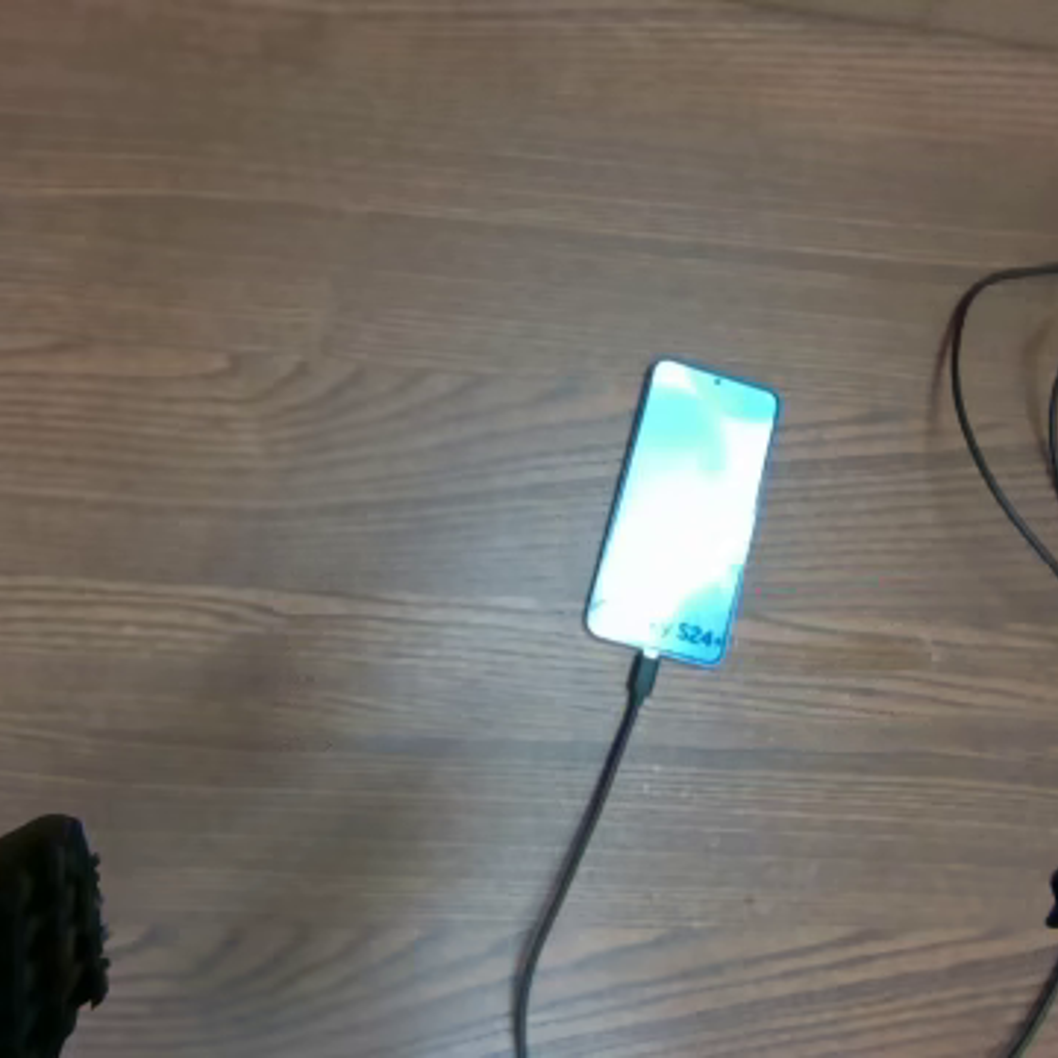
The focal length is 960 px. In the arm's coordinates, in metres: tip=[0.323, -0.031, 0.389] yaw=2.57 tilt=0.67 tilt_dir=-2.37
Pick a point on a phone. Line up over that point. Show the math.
Phone: pixel (662, 601)
Where the gripper would land: (412, 745)
Offset right in the image ≈ 0.126 m
Offset up in the image ≈ 0.075 m
Image right, in the arm's axes = (cos(yaw), sin(yaw)) = (cos(2.57), sin(2.57)) = (-0.841, 0.541)
Image up, in the arm's axes = (-sin(yaw), cos(yaw)) = (-0.541, -0.841)
Move = offset right × image right + offset up × image up = 0.126 × (-0.841, 0.541) + 0.075 × (-0.541, -0.841) = (-0.147, 0.005) m
Target = tip + move = (0.323, -0.031) + (-0.147, 0.005) = (0.176, -0.026) m
Distance to move = √((-0.147)² + 0.005²) = 0.147 m
Lined up to begin with (within 0.02 m)? 0.147 ≥ 0.02, so no
